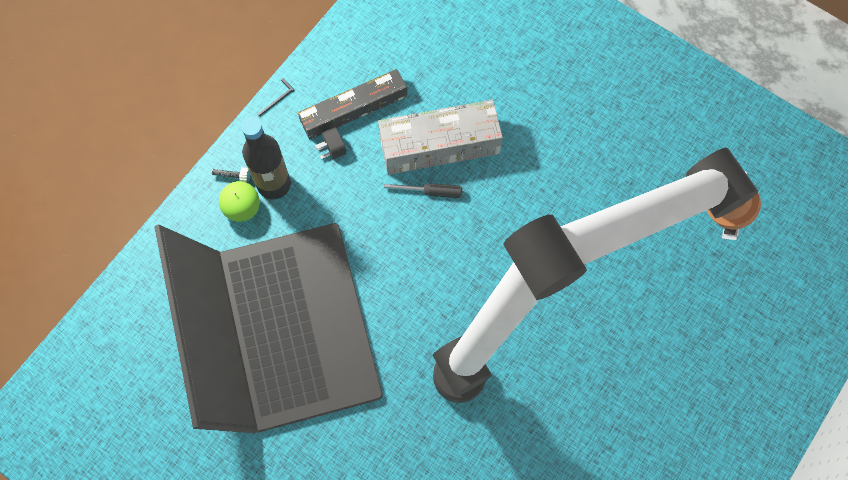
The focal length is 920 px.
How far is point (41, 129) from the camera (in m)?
2.410
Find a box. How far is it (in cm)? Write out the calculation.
Location: (353, 103)
Edge pixels: (303, 125), (403, 81)
Apparent size = sqrt((403 - 303)^2 + (125 - 81)^2) = 109 px
True size: about 19.2 cm
Depth = focal length * true size / apparent size = 920 * 19.2 / 109 = 162.1 cm
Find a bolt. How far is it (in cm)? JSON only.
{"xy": [234, 174], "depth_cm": 158.9}
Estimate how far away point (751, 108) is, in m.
1.657
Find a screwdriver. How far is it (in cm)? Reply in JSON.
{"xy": [432, 189], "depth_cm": 158.1}
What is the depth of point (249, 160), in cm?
145.6
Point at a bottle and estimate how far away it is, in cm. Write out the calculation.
Location: (264, 160)
Edge pixels: (246, 164), (280, 151)
Apparent size = sqrt((280 - 246)^2 + (164 - 151)^2) = 36 px
True size: about 5.7 cm
Depth = focal length * true size / apparent size = 920 * 5.7 / 36 = 145.7 cm
